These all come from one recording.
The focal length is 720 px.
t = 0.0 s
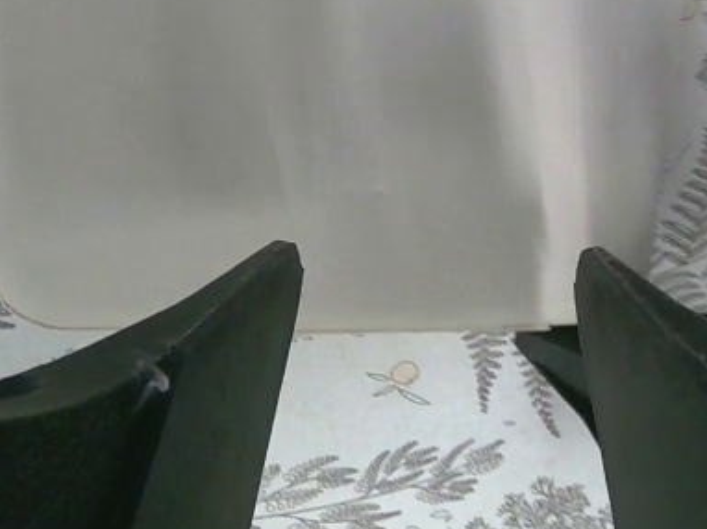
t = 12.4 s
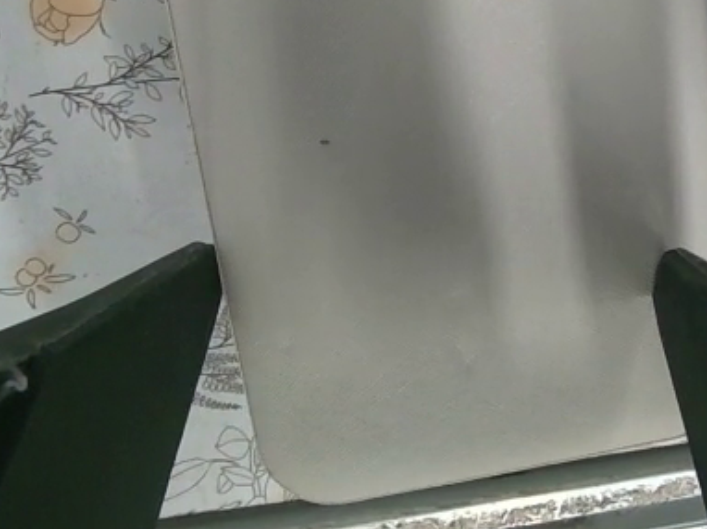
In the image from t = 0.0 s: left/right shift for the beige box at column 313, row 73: 2.5 centimeters left
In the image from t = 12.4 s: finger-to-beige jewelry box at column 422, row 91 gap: 3.6 centimeters
